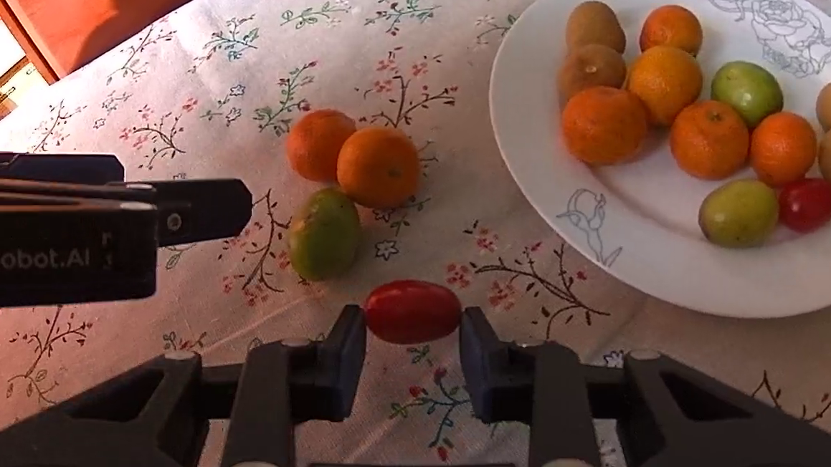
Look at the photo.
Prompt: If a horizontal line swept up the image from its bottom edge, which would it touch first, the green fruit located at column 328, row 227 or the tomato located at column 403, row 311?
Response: the tomato

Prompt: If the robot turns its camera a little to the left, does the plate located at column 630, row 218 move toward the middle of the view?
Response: no

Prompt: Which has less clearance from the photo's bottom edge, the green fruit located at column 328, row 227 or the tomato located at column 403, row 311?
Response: the tomato

